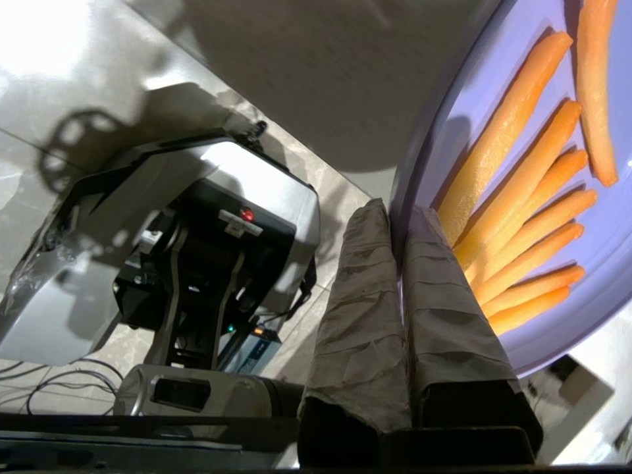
### From where this photo was taken, how far away is the surface at (519, 151)? (Unit: cm) A rough figure will do.
15 centimetres

### From where this photo was taken, how far away is the surface at (334, 193)? (Unit: cm) A rough figure will do.
126 centimetres

### From where this photo was taken, how far away is the surface at (251, 209)? (Unit: cm) A rough figure will do.
94 centimetres

### From where this photo was taken, how far away is the surface at (584, 185)? (Unit: cm) A rough figure will do.
18 centimetres

### From where this photo was taken, how far away is the surface at (63, 84)? (Unit: cm) A rough figure will do.
88 centimetres

### From where this photo was taken, how far away is the surface at (267, 232)? (Unit: cm) A rough figure will do.
99 centimetres

